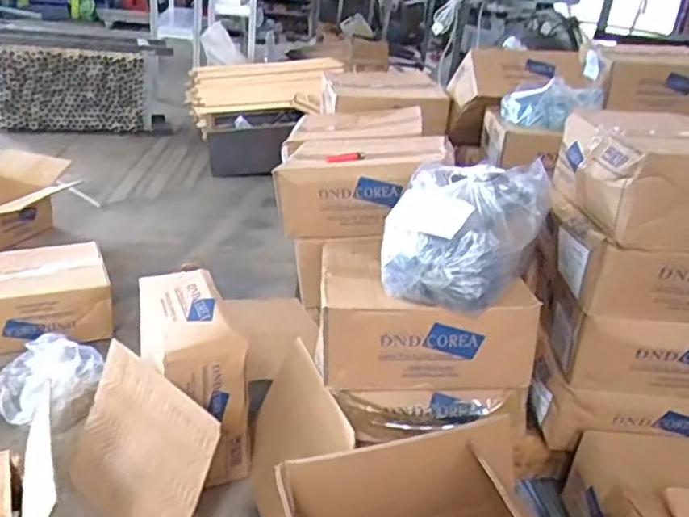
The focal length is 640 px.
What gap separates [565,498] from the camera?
1054mm

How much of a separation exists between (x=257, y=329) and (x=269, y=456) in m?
0.332

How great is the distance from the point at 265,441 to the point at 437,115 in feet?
3.713

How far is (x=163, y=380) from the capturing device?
1.012 m

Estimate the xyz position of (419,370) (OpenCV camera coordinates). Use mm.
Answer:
(112, 168, 953)

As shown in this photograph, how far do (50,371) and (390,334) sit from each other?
72.5 centimetres

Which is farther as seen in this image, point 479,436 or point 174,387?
point 174,387

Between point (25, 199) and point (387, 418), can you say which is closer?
point (387, 418)

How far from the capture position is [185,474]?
956 mm

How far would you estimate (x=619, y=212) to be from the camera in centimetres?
87.8

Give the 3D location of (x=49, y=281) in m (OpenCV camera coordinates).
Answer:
(-0.674, 0.053, 1.453)

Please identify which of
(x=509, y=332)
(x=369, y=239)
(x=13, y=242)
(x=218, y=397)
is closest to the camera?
(x=509, y=332)

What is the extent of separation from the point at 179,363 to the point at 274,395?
0.215 m

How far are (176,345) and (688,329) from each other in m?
0.779

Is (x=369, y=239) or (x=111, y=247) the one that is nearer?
(x=369, y=239)

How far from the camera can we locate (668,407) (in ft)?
3.297

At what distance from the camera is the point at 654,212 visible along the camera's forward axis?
859 millimetres

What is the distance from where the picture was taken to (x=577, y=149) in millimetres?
1030

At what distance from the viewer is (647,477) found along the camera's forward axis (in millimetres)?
1013

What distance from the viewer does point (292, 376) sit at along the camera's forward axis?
1129 millimetres

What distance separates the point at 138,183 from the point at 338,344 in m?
2.080

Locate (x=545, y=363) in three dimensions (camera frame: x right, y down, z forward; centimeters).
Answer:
(34.7, 18.2, 109.6)

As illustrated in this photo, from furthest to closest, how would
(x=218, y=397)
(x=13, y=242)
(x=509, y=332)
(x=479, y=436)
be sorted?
(x=13, y=242) > (x=218, y=397) > (x=509, y=332) > (x=479, y=436)
